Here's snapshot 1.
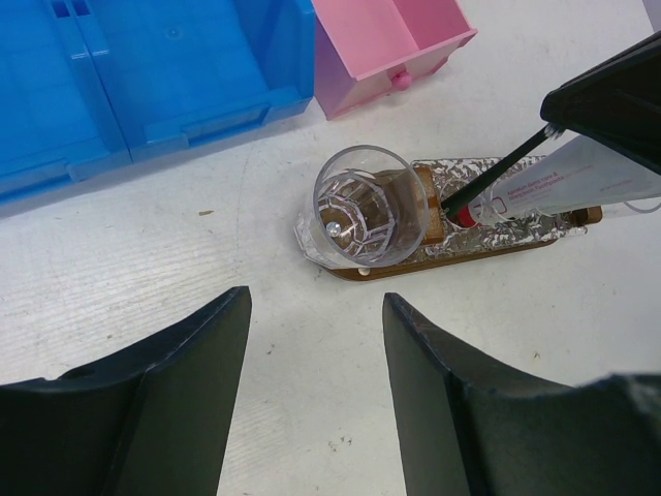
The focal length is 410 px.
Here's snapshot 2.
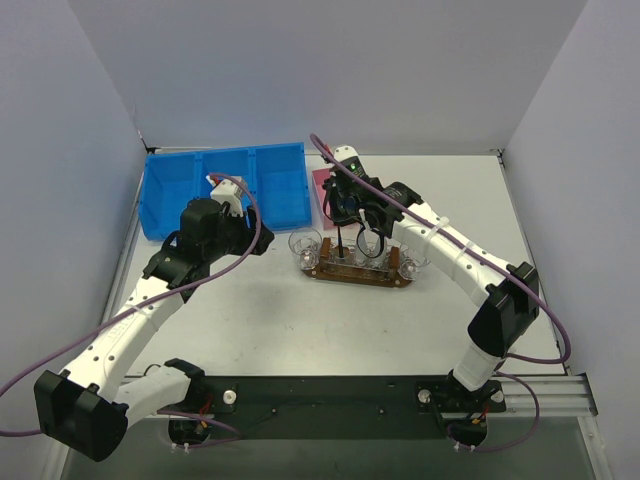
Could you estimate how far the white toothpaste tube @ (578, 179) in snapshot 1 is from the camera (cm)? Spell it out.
twenty-seven centimetres

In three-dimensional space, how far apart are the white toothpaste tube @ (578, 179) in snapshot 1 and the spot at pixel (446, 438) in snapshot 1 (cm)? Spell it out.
twenty-seven centimetres

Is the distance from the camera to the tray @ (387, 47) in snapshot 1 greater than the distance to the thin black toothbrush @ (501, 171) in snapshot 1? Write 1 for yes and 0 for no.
1

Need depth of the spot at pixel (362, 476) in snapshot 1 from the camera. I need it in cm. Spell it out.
thirty-six centimetres

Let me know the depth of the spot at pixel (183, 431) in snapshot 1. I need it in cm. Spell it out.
nine centimetres

